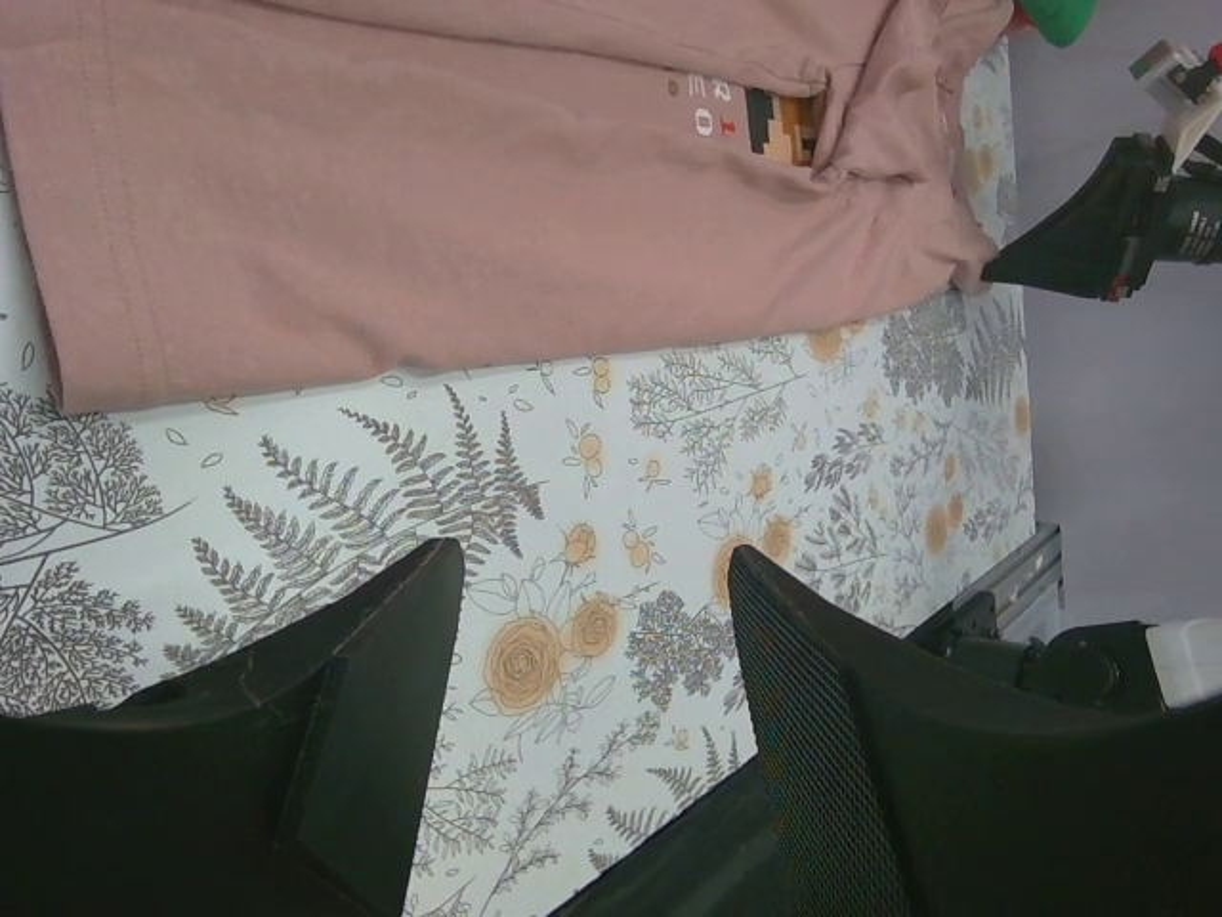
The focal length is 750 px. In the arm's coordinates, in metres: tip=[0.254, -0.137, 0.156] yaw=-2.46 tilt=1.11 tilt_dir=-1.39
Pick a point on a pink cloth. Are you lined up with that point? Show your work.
Pink cloth: pixel (277, 191)
Spot straight below the gripper: (302, 527)
Gap right in the picture: about -0.011 m
Gap up in the picture: about 0.110 m
Picture right, in the arm's axes = (cos(yaw), sin(yaw)) = (cos(-2.46), sin(-2.46)) = (-0.777, -0.630)
Picture up, in the arm's axes = (-sin(yaw), cos(yaw)) = (0.630, -0.777)
Move = gap right * picture right + gap up * picture up = -0.011 * (-0.777, -0.630) + 0.110 * (0.630, -0.777) = (0.078, -0.079) m
Target = tip + move = (0.254, -0.137) + (0.078, -0.079) = (0.332, -0.216) m
Length of the move = sqrt(0.078^2 + (-0.079)^2) = 0.111 m
Lined up (within 0.02 m)? 0.111 >= 0.02, so no
